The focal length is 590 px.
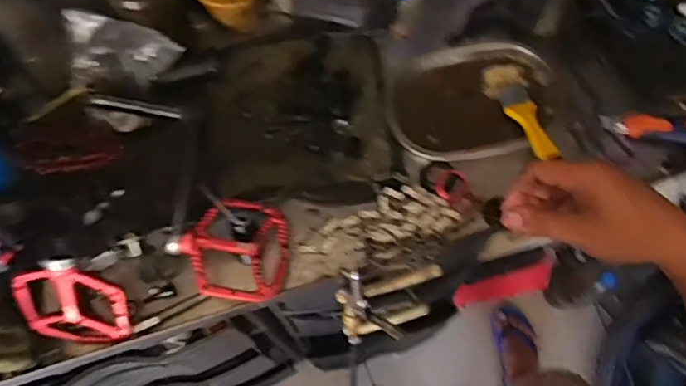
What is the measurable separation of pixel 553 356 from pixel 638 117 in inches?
33.87

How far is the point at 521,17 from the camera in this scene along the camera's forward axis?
0.78 meters

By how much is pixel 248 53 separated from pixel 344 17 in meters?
0.13

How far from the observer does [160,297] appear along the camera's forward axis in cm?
67.2

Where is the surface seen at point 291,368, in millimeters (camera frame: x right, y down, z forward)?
(-124, 427, 1438)

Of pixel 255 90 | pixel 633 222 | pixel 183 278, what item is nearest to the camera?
pixel 633 222

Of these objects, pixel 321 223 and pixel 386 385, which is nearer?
pixel 321 223

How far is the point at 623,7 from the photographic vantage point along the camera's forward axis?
731 mm

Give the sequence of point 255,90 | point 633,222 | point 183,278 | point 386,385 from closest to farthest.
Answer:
point 633,222 → point 183,278 → point 255,90 → point 386,385

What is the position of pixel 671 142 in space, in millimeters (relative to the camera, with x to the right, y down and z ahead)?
(397, -61, 704)

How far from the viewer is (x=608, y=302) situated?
1.49 meters

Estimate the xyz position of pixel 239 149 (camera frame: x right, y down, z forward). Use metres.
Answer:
(-0.124, -0.052, 0.716)

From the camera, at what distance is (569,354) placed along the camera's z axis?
1430 millimetres

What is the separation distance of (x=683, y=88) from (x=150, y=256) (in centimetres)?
66.8

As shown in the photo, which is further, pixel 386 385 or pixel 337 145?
pixel 386 385

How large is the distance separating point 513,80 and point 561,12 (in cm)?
11.5

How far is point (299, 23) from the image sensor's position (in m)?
0.80

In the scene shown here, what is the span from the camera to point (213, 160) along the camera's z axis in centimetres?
70.3

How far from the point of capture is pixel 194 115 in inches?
27.93

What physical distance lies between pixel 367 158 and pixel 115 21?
323 mm

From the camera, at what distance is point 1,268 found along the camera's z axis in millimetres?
670

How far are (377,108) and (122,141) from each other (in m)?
0.32

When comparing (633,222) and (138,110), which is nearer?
(633,222)
